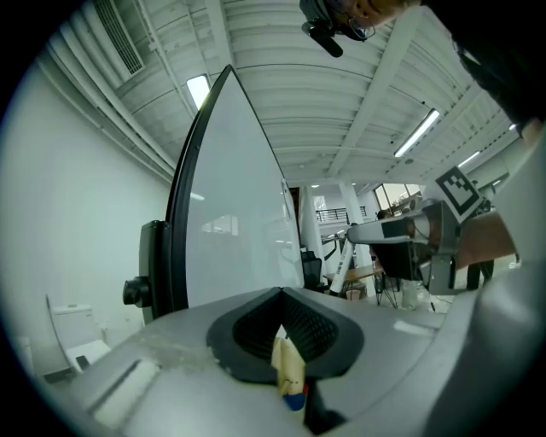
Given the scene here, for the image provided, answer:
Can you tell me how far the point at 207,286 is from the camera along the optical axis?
132 millimetres

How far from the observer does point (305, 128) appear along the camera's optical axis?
1653mm

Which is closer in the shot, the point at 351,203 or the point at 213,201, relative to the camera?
the point at 213,201

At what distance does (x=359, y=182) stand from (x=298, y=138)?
1.865 metres

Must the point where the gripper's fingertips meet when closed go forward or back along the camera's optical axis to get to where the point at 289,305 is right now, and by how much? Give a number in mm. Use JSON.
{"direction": "back", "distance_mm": 24}

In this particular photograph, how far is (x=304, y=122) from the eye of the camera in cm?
155.8

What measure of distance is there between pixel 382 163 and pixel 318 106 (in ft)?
7.340

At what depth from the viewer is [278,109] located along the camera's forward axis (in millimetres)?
1358

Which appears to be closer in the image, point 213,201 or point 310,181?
point 213,201

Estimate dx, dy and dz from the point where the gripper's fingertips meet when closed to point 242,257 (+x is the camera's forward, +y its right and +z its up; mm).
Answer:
(114, -65, -13)

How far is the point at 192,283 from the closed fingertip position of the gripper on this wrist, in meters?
0.094

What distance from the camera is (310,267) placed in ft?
6.621

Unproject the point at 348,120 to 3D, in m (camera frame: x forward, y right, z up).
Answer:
(1.507, 1.120, 1.517)

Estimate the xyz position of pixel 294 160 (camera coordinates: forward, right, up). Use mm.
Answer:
(2300, 382, 1134)

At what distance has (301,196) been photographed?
307.0 cm

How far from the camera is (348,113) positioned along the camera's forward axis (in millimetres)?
1382

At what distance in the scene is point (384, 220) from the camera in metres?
0.132

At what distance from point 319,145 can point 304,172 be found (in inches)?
28.75

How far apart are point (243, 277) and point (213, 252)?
8.4 centimetres

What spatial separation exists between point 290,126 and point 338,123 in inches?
29.40

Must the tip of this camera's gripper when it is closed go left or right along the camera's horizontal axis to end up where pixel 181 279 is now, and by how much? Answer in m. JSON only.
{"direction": "left", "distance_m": 0.096}

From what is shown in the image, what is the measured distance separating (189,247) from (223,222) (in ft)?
0.241

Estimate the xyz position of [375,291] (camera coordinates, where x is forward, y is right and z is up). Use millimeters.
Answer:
(2078, 2111, -1484)

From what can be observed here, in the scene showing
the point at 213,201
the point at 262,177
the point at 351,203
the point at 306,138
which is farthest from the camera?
the point at 351,203

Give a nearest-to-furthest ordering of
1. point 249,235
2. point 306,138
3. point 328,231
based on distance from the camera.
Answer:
1. point 249,235
2. point 306,138
3. point 328,231

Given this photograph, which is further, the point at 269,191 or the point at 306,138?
the point at 306,138

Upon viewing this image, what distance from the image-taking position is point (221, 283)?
157 mm
